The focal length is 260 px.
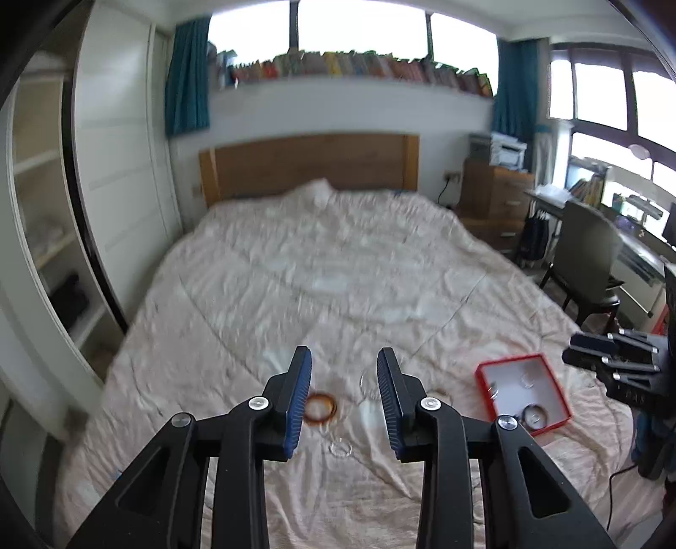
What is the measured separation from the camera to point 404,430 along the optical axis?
0.224 ft

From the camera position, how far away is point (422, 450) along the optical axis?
0.204ft

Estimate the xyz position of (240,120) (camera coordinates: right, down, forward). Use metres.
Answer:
(-0.711, -1.156, 1.424)

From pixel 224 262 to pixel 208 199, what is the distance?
0.963 m

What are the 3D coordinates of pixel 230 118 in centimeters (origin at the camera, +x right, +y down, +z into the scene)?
(-78.4, -117.2, 140.0)

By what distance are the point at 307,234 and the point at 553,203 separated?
4.824 feet

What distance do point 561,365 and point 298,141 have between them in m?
1.832

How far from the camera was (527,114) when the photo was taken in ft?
4.670

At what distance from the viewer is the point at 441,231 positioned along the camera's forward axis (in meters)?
1.269

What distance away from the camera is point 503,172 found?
1.508 m

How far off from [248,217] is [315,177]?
0.623m

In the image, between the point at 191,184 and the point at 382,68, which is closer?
the point at 382,68

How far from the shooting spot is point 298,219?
1298mm

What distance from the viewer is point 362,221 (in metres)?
1.290

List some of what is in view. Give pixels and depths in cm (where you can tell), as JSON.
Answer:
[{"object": "small ring", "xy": [341, 449]}, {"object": "bangle", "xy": [320, 407]}, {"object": "windows", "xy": [359, 25]}, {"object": "tray", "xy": [482, 380], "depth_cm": 50.4}, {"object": "headboard", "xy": [308, 167], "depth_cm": 164.9}, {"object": "bed", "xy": [338, 270], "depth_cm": 94.5}]

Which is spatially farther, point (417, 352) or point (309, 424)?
point (417, 352)

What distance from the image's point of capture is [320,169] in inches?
65.77

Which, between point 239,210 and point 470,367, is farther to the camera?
point 239,210
